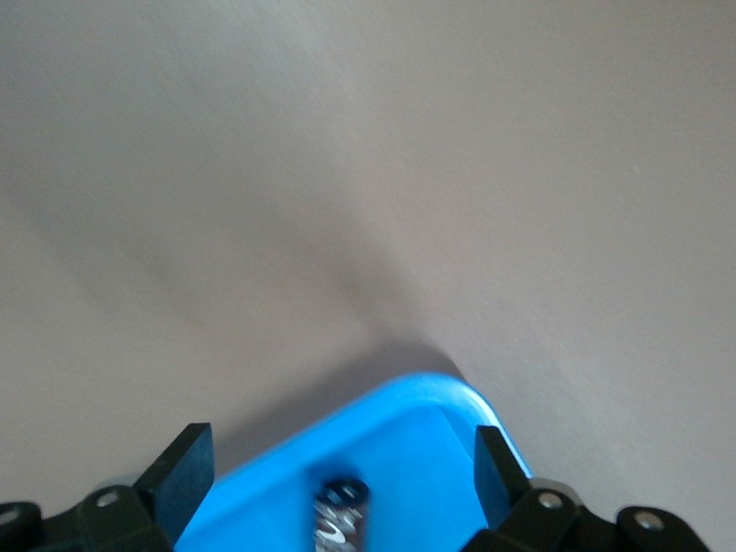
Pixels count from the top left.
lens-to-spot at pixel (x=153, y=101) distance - 227 mm
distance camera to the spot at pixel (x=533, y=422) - 242 mm
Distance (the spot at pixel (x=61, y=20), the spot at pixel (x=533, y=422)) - 322 mm
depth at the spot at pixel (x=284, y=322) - 238 mm
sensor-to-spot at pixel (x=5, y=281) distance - 237 mm
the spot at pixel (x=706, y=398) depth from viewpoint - 240 mm
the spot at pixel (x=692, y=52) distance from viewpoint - 222 mm
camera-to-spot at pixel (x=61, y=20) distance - 224 mm
